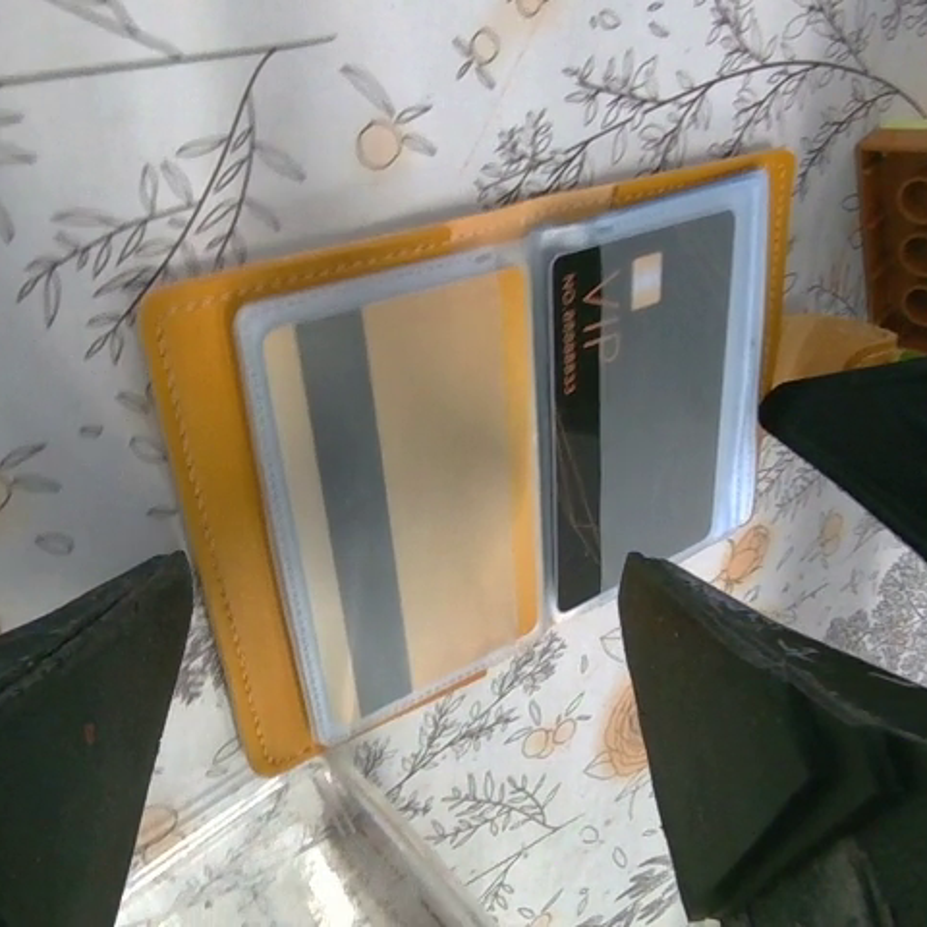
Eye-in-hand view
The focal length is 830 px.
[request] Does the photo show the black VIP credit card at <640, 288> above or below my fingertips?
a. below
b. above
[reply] b
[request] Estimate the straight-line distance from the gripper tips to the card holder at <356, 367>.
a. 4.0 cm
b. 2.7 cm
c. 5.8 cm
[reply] a
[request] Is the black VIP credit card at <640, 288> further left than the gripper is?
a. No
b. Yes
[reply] a
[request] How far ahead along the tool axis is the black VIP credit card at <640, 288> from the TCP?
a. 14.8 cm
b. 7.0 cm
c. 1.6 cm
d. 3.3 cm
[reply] b
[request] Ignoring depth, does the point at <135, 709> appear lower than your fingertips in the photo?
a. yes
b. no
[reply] a
